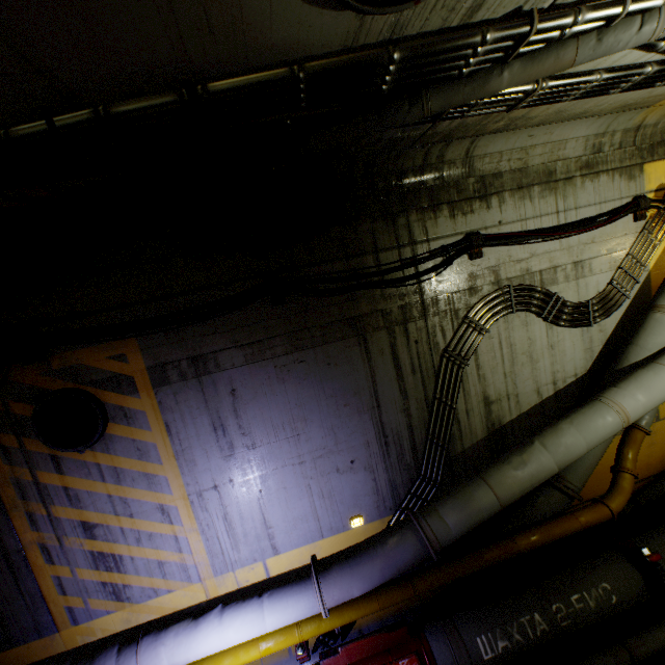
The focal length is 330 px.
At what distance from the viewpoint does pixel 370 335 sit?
4848mm

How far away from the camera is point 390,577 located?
3.99 meters

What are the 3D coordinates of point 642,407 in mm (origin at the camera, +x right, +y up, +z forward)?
(4096, -995, 4391)

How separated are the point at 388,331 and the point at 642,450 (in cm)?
547

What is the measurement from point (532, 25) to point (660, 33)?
38.0 inches

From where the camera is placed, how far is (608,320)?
5.61 meters

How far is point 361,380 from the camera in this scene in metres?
4.91

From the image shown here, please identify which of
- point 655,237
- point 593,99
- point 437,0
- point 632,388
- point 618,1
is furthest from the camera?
point 655,237

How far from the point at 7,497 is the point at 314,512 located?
13.0 feet

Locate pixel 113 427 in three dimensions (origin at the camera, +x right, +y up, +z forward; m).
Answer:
(-2.85, -1.24, 4.34)

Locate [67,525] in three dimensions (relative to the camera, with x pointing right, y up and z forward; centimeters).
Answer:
(-350, -254, 438)

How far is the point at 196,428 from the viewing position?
4.54 metres

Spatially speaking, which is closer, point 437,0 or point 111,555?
point 437,0

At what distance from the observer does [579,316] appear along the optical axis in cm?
541

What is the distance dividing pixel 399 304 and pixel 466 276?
3.71ft

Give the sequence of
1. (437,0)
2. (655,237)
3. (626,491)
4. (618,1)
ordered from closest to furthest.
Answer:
(437,0)
(618,1)
(626,491)
(655,237)

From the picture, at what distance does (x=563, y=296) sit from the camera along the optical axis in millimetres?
5383

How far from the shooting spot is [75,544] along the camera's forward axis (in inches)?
174

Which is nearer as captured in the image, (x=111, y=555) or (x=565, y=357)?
(x=111, y=555)

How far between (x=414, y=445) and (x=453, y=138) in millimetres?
4350

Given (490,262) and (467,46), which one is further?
(490,262)

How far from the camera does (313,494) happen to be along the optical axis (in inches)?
196

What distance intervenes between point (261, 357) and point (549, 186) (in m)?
5.05
